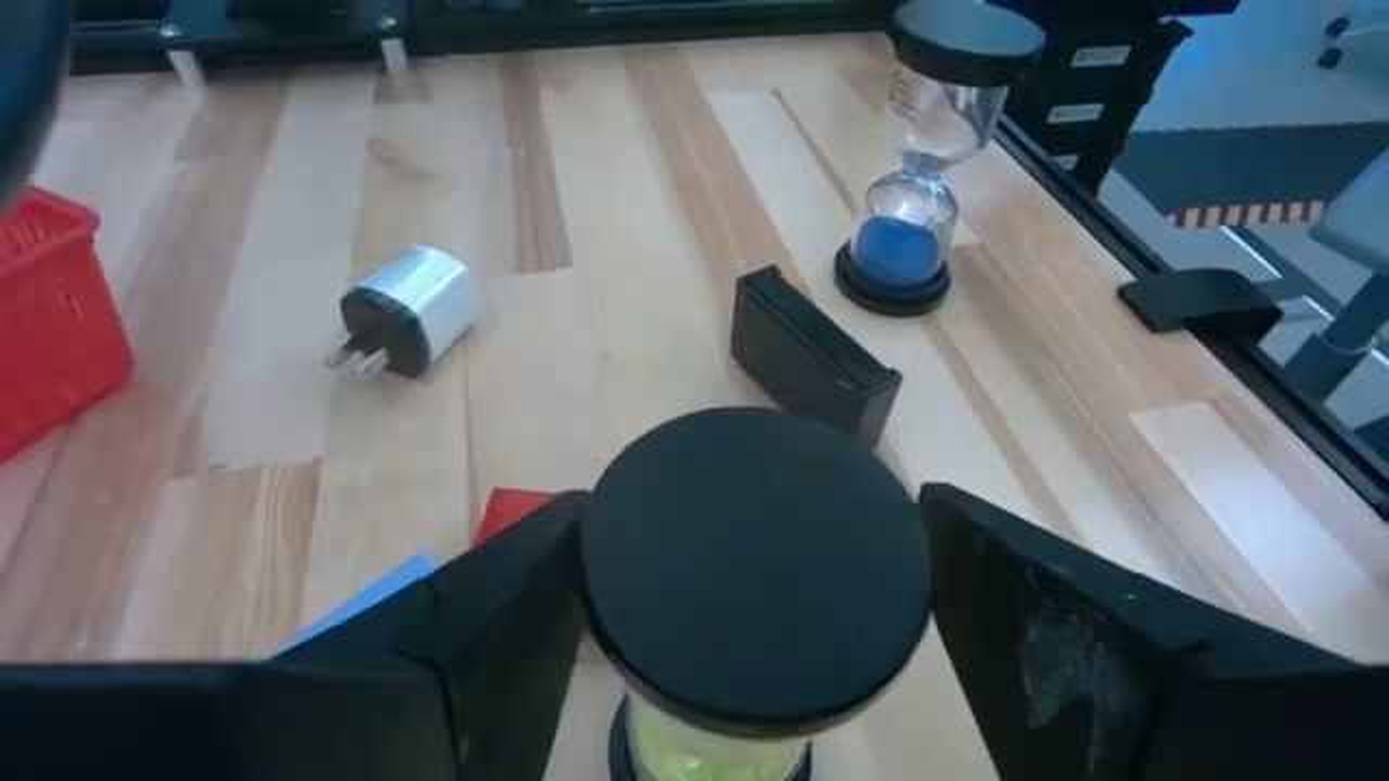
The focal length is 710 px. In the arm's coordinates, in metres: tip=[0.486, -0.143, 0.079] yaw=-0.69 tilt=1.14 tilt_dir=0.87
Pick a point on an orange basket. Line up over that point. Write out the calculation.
Orange basket: at (66, 348)
Going straight down, the gripper lands at: (764, 519)
Offset right in the image: about -0.199 m
Offset up in the image: about 0.095 m
Image right, in the arm's axes = (cos(yaw), sin(yaw)) = (cos(-0.69), sin(-0.69)) = (0.771, -0.637)
Image up, in the arm's axes = (-sin(yaw), cos(yaw)) = (0.637, 0.771)
Move = offset right * image right + offset up * image up = -0.199 * (0.771, -0.637) + 0.095 * (0.637, 0.771) = (-0.093, 0.200) m
Goal = tip + move = (0.486, -0.143) + (-0.093, 0.200) = (0.393, 0.057) m
Length of the move = sqrt((-0.093)^2 + 0.200^2) = 0.221 m
Lined up already (within 0.02 m)? 0.221 >= 0.02, so no
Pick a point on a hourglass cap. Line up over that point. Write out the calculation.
Hourglass cap: at (966, 42)
Going straight down, the gripper lands at: (764, 519)
Offset right in the image: about 0.068 m
Offset up in the image: about 0.153 m
Image right, in the arm's axes = (cos(yaw), sin(yaw)) = (cos(-0.69), sin(-0.69)) = (0.771, -0.637)
Image up, in the arm's axes = (-sin(yaw), cos(yaw)) = (0.637, 0.771)
Move = offset right * image right + offset up * image up = 0.068 * (0.771, -0.637) + 0.153 * (0.637, 0.771) = (0.150, 0.075) m
Goal = tip + move = (0.486, -0.143) + (0.150, 0.075) = (0.636, -0.068) m
Length of the move = sqrt(0.150^2 + 0.075^2) = 0.168 m
Lined up already (within 0.02 m)? 0.168 >= 0.02, so no
